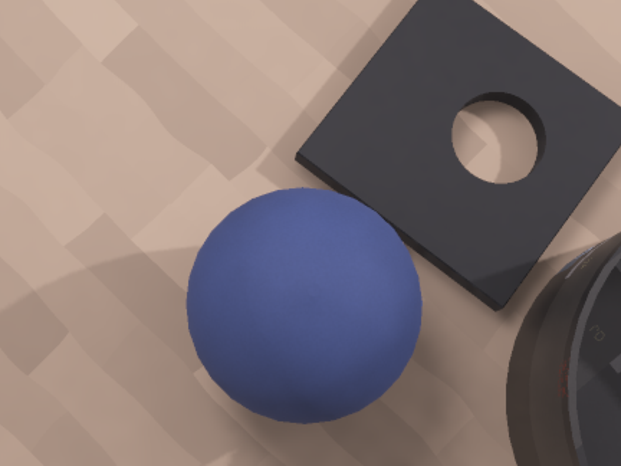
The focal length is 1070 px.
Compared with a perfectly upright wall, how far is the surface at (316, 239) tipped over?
67 degrees
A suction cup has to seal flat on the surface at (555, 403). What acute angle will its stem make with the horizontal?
1 degree
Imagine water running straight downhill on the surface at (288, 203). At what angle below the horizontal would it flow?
51 degrees
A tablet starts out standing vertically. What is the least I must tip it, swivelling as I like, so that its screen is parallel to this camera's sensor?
78 degrees
